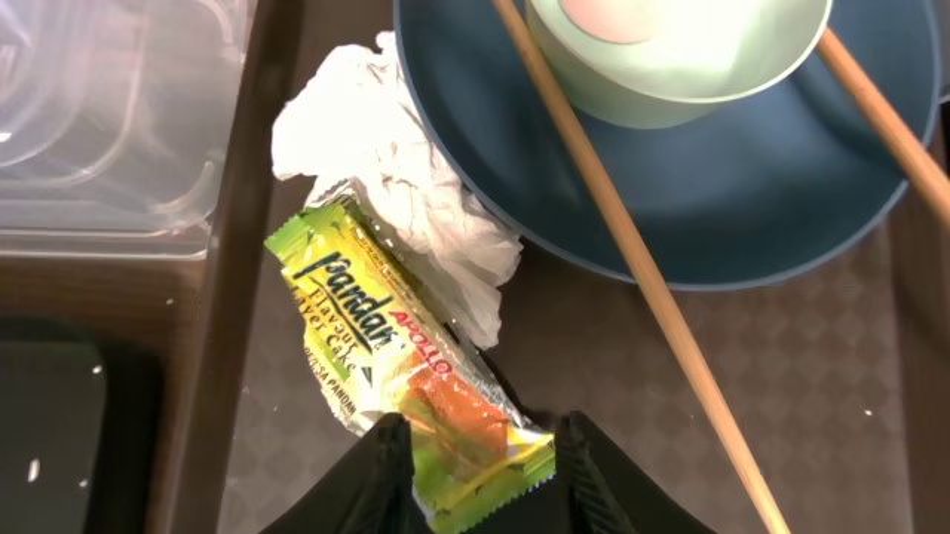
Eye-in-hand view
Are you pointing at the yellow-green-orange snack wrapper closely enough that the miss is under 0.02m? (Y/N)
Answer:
N
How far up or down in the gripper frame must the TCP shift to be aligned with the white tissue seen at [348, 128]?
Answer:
up 0.040m
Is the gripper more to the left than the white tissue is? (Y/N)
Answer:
N
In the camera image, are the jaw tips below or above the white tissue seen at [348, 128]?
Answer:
below
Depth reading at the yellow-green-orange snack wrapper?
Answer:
around 0.186m
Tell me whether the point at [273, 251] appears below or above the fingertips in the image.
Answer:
above
